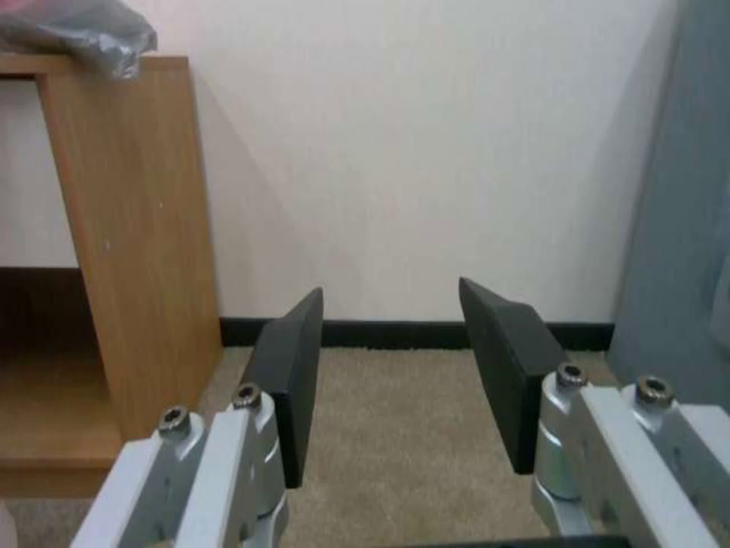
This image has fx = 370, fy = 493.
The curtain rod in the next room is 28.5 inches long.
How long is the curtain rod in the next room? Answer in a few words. 28.5 inches
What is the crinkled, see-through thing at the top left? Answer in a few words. A plastic bag
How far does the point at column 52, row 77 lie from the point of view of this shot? 36.6cm
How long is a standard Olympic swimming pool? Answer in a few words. 50 metres
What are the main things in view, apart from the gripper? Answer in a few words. Wooden shelf unit, plastic bag, wall, carpet, grey panel
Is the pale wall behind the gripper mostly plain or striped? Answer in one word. Plain
